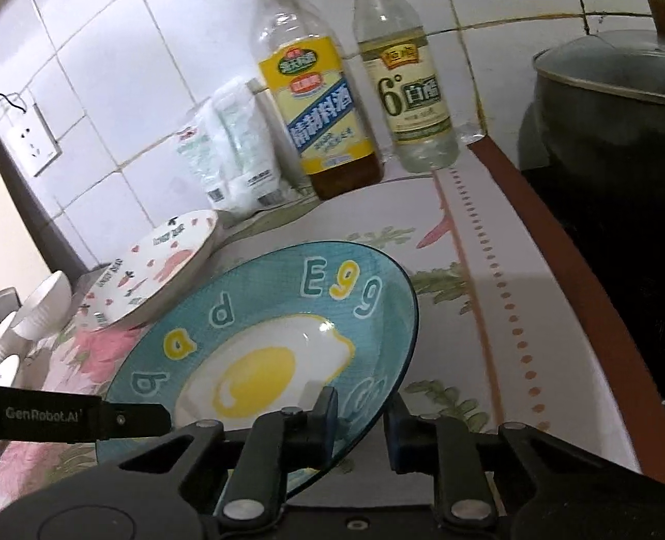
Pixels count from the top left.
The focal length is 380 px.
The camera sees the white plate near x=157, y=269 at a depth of 16.7 inches.
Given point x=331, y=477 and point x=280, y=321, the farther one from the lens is point x=280, y=321.
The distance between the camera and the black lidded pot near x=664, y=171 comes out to 5.6 inches.
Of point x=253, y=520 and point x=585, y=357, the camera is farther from point x=585, y=357.
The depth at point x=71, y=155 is 17.5 inches.
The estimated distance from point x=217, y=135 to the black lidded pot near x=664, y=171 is 15.9 inches.
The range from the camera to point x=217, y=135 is 15.6 inches.
